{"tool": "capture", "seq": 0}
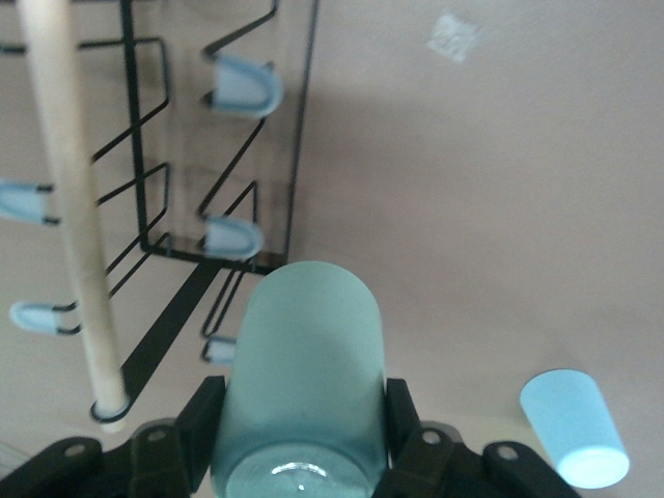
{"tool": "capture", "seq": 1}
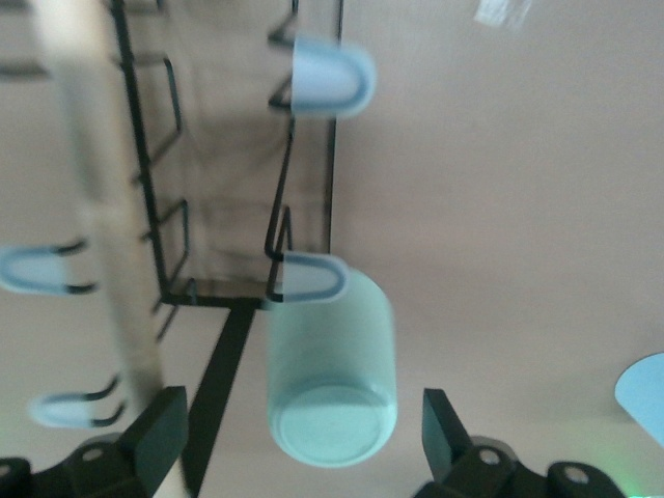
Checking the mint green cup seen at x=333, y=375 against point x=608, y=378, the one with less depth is the mint green cup seen at x=333, y=375.
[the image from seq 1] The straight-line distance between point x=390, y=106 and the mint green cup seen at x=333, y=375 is 16.7 centimetres.
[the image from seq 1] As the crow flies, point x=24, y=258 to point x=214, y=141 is 15.1 centimetres.
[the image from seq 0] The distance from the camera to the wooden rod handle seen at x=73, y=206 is 15.6 centimetres.
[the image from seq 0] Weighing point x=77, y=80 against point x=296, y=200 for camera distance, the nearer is point x=77, y=80.
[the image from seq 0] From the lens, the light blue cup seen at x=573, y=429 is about 34.8 centimetres away.
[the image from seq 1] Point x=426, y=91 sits 25.2 centimetres from the camera.
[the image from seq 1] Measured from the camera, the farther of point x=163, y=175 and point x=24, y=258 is point x=163, y=175.
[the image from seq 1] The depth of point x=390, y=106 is 25.5 centimetres.
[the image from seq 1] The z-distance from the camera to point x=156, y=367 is 13.5 centimetres.
